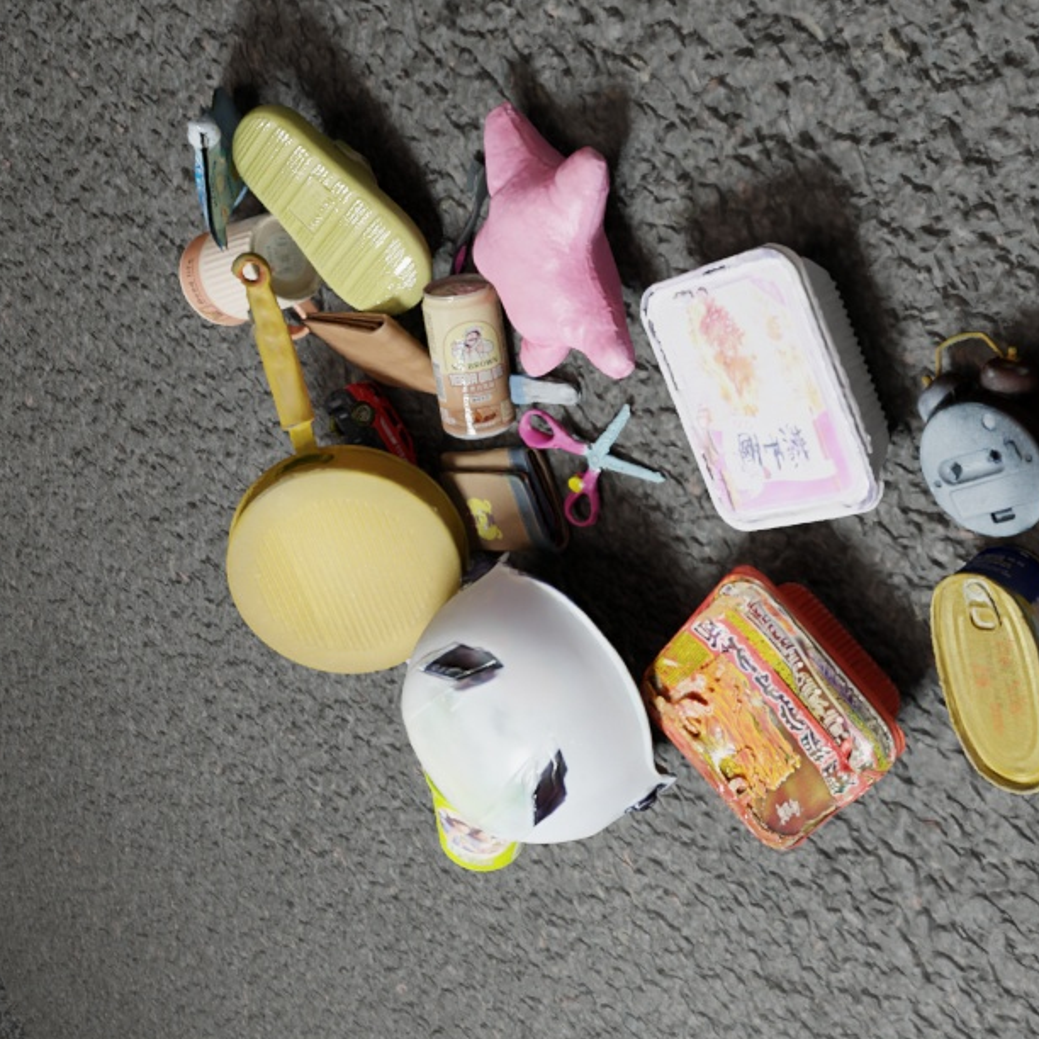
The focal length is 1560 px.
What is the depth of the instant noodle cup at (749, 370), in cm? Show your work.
Endpoints: (724, 258), (820, 522)
Actual size ≈ 17.7 cm
Size in the image = sqrt((820 - 724)^2 + (522 - 258)^2) = 281 px
Distance = focal length * actual size / size in the image = 1560 * 17.7 / 281 = 98.3 cm
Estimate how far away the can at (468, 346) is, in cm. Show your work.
Endpoints: (456, 274), (483, 438)
Actual size ≈ 12.7 cm
Size in the image = sqrt((483 - 456)^2 + (438 - 274)^2) = 166 px
Distance = focal length * actual size / size in the image = 1560 * 12.7 / 166 = 119.3 cm
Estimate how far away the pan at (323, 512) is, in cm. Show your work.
Endpoints: (266, 261), (255, 634)
Actual size ≈ 30.1 cm
Size in the image = sqrt((266 - 255)^2 + (634 - 261)^2) = 373 px
Distance = focal length * actual size / size in the image = 1560 * 30.1 / 373 = 125.9 cm
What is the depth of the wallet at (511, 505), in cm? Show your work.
Endpoints: (440, 455), (564, 546)
Actual size ≈ 12.3 cm
Size in the image = sqrt((564 - 440)^2 + (546 - 455)^2) = 154 px
Distance = focal length * actual size / size in the image = 1560 * 12.3 / 154 = 124.6 cm
